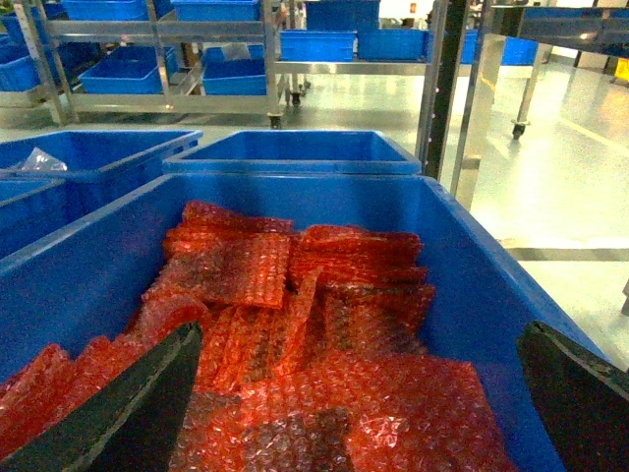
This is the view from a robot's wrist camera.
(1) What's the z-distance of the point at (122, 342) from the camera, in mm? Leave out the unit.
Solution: 292
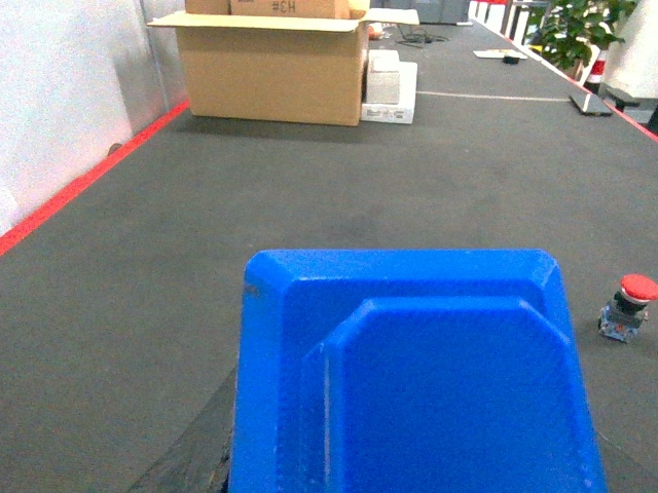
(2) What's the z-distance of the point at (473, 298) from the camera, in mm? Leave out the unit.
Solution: 61
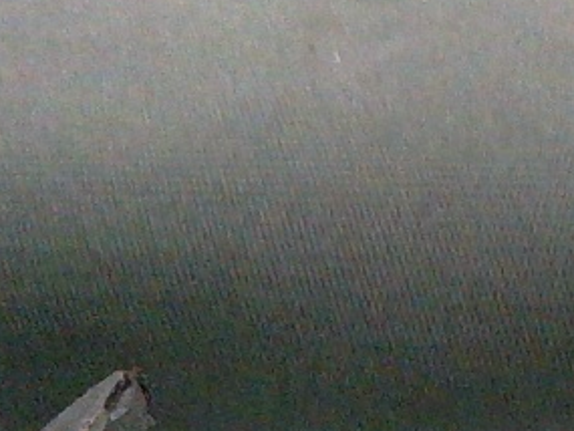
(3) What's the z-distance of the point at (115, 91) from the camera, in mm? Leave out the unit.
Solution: 218
